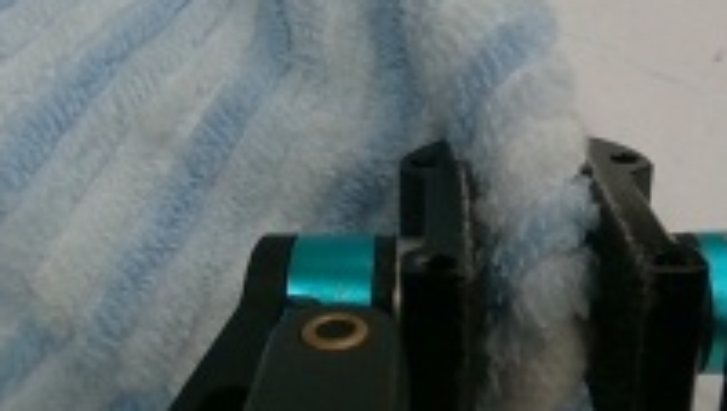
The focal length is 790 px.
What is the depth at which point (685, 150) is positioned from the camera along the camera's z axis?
15.1cm

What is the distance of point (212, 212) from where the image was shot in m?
0.133

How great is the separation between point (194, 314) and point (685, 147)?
0.099 m

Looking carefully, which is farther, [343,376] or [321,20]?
[321,20]

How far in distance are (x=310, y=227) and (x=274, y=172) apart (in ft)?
0.046

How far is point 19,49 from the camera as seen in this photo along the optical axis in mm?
165

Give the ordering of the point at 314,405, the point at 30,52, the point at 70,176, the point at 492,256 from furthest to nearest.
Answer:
the point at 30,52 → the point at 70,176 → the point at 492,256 → the point at 314,405

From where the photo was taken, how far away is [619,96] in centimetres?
16.1

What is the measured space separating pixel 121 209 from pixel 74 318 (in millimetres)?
23

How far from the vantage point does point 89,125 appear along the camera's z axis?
0.149 m

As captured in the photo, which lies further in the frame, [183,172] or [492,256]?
[183,172]

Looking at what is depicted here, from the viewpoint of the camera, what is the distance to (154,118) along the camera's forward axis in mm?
151

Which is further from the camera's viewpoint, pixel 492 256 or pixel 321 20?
pixel 321 20

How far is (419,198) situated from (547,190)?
0.051 feet

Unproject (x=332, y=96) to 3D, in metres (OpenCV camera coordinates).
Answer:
(-0.005, -0.020, 0.146)

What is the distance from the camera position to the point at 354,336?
0.070 m

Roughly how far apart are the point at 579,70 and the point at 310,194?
0.225 feet

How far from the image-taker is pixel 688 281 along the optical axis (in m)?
0.073

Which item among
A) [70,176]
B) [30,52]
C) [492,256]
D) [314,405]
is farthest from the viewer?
[30,52]

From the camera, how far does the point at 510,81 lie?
103mm

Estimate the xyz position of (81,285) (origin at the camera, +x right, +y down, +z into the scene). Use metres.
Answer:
(-0.041, 0.012, 0.120)

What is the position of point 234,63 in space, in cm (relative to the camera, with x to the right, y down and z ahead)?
(-2.6, -2.9, 16.1)

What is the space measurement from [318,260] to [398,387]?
2.3 cm
